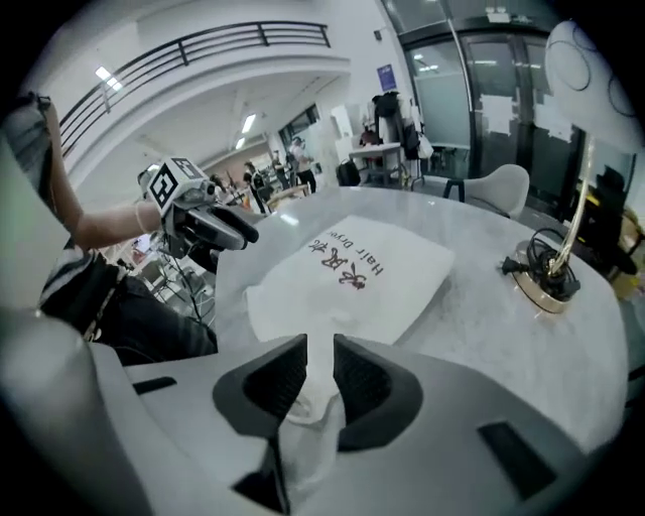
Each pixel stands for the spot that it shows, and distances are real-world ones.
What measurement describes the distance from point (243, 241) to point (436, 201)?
515mm

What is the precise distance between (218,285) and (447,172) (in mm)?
3489

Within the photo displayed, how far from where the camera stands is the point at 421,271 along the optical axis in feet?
0.633

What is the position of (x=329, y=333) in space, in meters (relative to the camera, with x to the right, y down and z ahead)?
(0.010, 0.094, 0.191)

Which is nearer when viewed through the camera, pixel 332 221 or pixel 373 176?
pixel 332 221

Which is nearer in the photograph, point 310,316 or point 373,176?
point 310,316

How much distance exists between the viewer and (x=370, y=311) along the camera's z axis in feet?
0.627

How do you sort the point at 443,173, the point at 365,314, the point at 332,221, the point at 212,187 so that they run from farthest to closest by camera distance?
the point at 443,173
the point at 332,221
the point at 212,187
the point at 365,314

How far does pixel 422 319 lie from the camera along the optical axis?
6.83 inches

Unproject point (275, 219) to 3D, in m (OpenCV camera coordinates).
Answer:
(-0.196, -0.184, 0.621)

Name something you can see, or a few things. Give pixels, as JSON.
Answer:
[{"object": "coiled cable", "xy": [544, 273]}, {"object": "bag", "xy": [348, 273]}]

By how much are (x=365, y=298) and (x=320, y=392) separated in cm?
13.2

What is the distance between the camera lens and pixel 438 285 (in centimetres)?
17.1

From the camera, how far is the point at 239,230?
0.839ft

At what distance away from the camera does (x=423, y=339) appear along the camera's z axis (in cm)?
15.6

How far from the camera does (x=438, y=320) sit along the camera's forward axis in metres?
0.164

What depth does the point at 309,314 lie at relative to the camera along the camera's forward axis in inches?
8.60

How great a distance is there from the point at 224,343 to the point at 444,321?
0.354 meters
